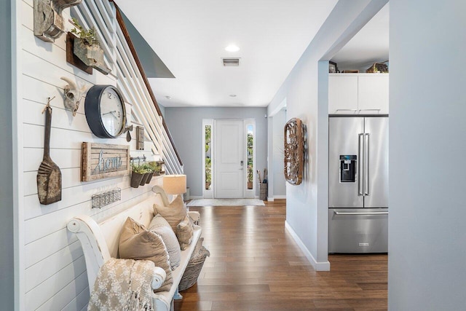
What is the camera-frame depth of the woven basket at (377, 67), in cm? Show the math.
Opposite edges: (365, 71), (388, 71)
Actual span across the line of sight: about 30.2 cm
Span in pixels = 388 - 365 = 23 px
Focal length: about 240 px
Distance = focal length * actual span / span in pixels = 240 * 30.2 / 23 = 315.1 cm
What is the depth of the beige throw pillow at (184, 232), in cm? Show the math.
Opposite edges: (186, 215), (182, 250)
Actual span across the line of sight: about 32.0 cm
Span in pixels = sqrt((186 - 182)^2 + (250 - 215)^2) = 35 px
Distance = focal length * actual span / span in pixels = 240 * 32.0 / 35 = 219.4 cm
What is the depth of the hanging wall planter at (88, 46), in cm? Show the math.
Opposite edges: (74, 18), (96, 69)
Actual span across the line of sight: about 35.3 cm
Span in pixels = sqrt((96 - 74)^2 + (69 - 18)^2) = 56 px
Distance = focal length * actual span / span in pixels = 240 * 35.3 / 56 = 151.3 cm
